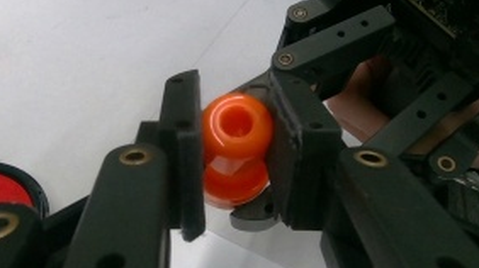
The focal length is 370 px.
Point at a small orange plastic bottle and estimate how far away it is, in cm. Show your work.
Position in the image: (235, 117)
Edge pixels: (237, 94), (237, 204)
Size in the image = 204 - 94 = 110 px
Physical size ~ 3.2 cm
Depth = focal length * physical size / size in the image = 370 * 3.2 / 110 = 10.8 cm
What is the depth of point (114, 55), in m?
0.283
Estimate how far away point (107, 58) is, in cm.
27.8
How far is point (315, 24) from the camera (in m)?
0.142
